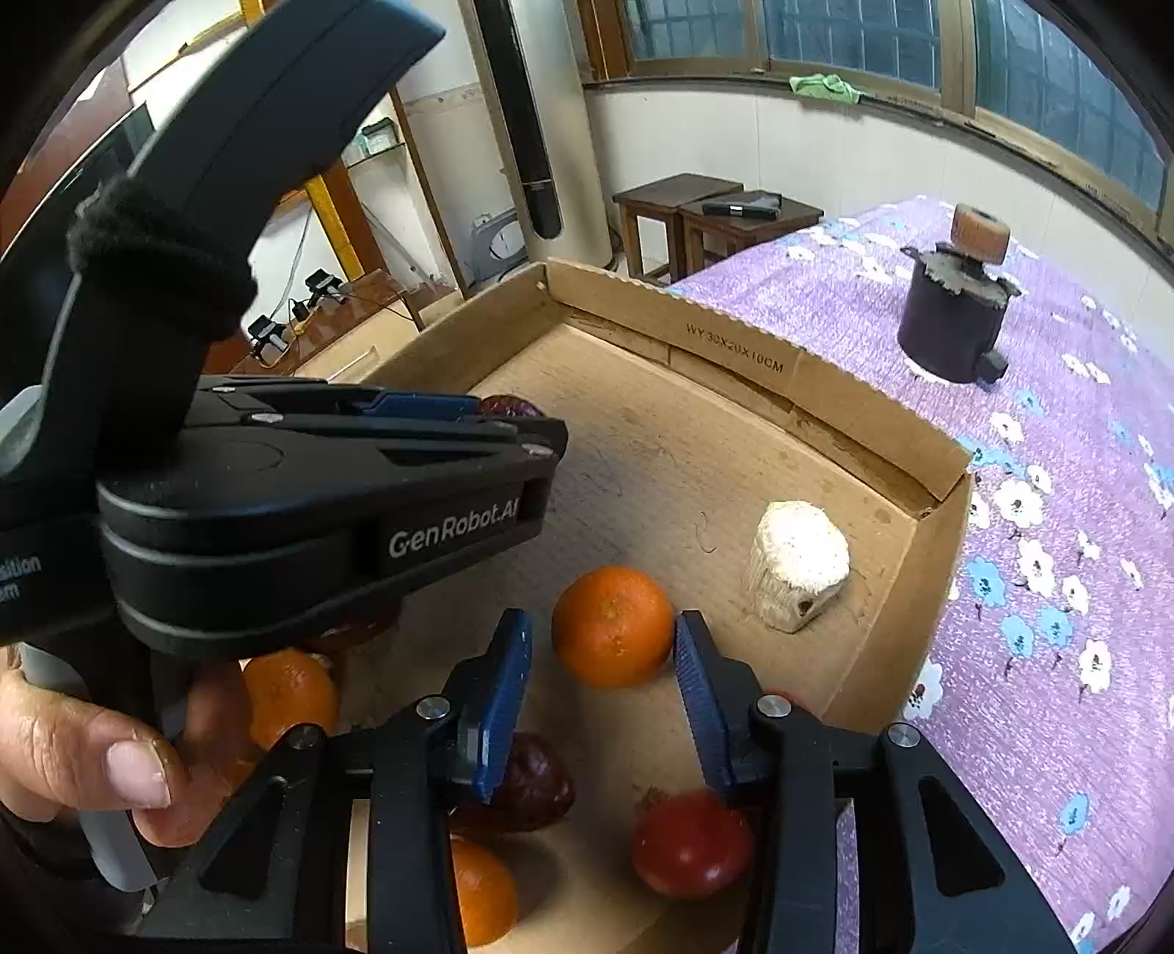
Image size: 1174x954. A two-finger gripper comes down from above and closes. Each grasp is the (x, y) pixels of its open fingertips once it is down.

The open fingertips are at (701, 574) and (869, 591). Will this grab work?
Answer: Yes

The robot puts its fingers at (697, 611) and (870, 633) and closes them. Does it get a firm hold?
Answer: No

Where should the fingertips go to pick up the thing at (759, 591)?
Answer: [[721, 525], [854, 621]]

